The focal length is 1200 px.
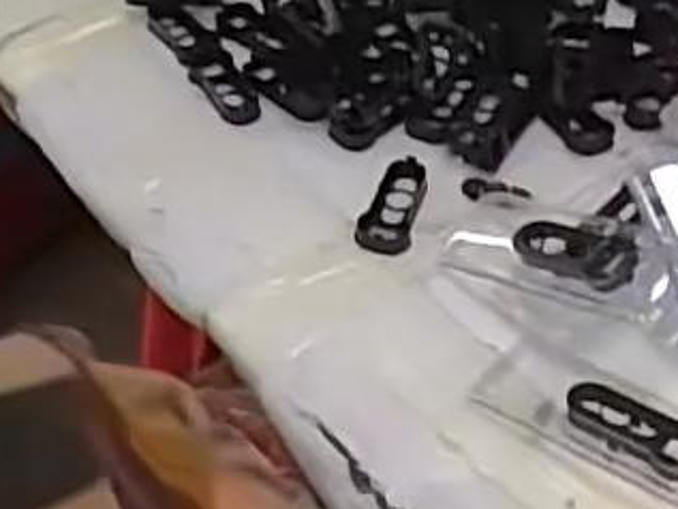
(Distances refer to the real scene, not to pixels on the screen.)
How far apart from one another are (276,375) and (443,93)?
6.68 inches

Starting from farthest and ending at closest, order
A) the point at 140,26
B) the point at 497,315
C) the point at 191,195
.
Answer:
the point at 140,26, the point at 191,195, the point at 497,315

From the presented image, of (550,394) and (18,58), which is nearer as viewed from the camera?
(550,394)

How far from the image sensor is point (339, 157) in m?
0.537

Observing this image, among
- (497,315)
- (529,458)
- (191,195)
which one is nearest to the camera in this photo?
(529,458)

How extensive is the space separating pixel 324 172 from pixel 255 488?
0.201m

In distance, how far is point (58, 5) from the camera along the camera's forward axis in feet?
2.058

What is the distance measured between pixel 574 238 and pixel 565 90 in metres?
0.115

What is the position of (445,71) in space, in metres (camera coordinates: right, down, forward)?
(0.050, -0.085, 0.557)

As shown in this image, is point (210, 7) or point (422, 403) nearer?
point (422, 403)

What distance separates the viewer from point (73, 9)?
622 mm

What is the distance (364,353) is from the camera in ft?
1.480

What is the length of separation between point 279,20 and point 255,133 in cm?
7.5

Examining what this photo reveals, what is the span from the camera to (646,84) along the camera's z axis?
1.795 feet

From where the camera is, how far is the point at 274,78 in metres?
0.567

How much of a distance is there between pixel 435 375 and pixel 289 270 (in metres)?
0.081

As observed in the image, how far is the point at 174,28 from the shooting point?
1.973ft

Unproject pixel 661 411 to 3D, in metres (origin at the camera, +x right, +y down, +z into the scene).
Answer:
(0.112, 0.055, 0.416)

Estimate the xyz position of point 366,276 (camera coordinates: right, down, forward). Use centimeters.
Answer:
(1.1, 0.9, 48.3)

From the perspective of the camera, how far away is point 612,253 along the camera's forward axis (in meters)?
0.448

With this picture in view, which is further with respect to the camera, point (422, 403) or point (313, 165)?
point (313, 165)

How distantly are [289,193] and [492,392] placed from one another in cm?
14.1

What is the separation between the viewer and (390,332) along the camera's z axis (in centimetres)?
45.9
